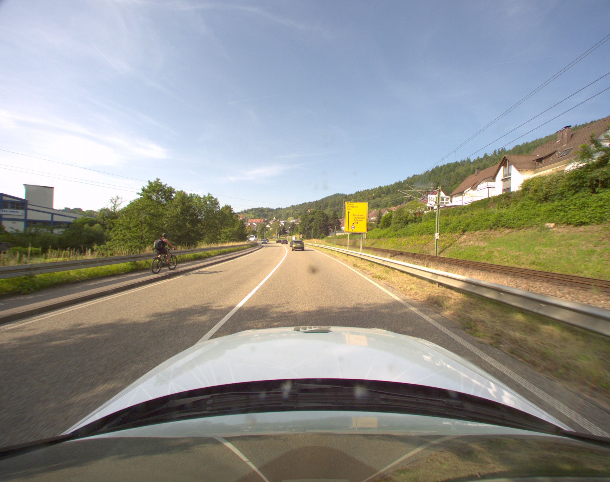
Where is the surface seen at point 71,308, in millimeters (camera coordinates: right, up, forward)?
(-5655, -1630, 5436)

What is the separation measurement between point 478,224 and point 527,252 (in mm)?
11909

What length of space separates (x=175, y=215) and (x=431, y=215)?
4586cm

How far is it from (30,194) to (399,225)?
10157cm

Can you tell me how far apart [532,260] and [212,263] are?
20237mm

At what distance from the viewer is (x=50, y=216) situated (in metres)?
67.7

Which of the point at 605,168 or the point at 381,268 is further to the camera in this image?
the point at 605,168

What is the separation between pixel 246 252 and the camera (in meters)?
26.5

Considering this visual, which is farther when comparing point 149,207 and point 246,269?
point 149,207

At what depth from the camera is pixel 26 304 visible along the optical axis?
5.30 metres

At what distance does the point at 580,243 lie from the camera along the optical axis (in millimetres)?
13431

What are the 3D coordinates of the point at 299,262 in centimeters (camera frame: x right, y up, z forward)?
(-70, -154, 1568)

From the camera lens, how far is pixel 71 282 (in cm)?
731

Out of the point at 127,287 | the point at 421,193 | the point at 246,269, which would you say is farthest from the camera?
the point at 421,193

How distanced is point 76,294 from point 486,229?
3116 cm

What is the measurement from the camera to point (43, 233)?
6696 centimetres

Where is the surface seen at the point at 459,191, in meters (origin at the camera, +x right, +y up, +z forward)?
(34.29, 10.81, 52.20)

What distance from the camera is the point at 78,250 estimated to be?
61889 millimetres

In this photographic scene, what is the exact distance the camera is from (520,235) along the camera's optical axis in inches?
721

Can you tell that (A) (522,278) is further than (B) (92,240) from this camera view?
No

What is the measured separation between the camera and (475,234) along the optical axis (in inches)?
987

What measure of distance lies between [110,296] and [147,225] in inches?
1181

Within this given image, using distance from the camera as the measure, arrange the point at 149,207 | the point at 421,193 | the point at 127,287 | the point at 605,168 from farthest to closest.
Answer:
1. the point at 149,207
2. the point at 421,193
3. the point at 605,168
4. the point at 127,287
